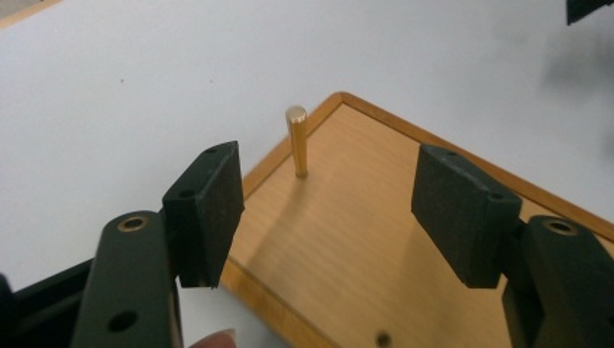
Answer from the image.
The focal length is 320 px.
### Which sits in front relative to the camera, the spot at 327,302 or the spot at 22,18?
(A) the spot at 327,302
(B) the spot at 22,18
A

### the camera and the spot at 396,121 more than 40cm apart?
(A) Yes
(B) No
B

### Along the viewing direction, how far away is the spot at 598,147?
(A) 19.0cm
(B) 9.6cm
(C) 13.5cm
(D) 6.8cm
A

